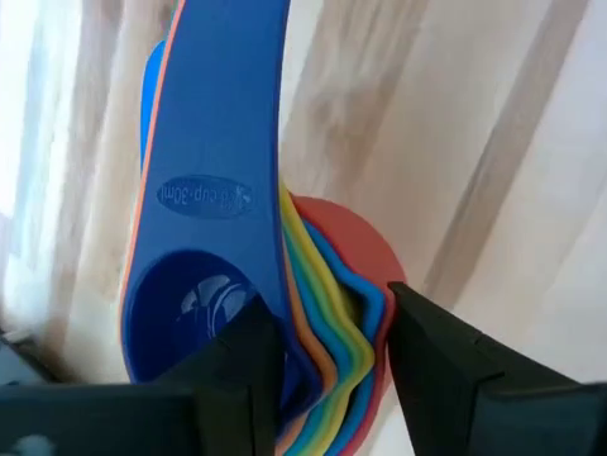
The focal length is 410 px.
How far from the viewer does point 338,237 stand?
0.357 feet

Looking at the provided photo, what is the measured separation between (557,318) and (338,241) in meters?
0.111

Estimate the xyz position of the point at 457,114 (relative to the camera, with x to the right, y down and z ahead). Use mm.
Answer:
(63, -47, 170)

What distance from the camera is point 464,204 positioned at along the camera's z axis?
0.172 m

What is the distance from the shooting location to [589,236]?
154 millimetres

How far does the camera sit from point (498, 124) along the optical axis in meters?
0.163

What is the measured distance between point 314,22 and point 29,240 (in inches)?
10.83

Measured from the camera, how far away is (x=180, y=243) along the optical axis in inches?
3.67

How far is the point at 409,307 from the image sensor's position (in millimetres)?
88

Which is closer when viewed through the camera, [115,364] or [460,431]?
[460,431]

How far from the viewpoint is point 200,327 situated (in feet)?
0.356

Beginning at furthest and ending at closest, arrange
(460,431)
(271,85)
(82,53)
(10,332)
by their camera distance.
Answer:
(10,332) → (82,53) → (271,85) → (460,431)

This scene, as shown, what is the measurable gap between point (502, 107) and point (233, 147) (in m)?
0.122

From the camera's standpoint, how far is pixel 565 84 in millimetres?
153

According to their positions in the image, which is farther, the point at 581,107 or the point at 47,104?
the point at 47,104

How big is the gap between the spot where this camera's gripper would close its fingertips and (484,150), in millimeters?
101

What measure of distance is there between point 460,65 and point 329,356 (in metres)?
0.134

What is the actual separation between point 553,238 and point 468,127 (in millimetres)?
55

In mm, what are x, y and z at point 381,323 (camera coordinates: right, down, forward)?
(19, 23, 98)

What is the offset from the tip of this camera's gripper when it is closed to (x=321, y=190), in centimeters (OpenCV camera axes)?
(0.1, -3.8, 9.1)

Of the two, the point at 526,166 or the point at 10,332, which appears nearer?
the point at 526,166

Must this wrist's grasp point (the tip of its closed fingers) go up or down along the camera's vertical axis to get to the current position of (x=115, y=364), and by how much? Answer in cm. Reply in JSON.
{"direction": "down", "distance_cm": 7.6}

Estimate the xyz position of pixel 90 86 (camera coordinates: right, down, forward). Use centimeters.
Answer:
(-14.1, -9.3, 26.6)

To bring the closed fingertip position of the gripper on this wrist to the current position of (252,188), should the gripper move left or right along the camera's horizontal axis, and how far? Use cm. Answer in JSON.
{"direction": "left", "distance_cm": 1.9}

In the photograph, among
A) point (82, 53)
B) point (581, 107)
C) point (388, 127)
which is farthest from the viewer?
point (82, 53)

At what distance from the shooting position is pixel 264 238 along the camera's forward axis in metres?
0.087

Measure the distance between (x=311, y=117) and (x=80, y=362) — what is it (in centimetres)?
25.5
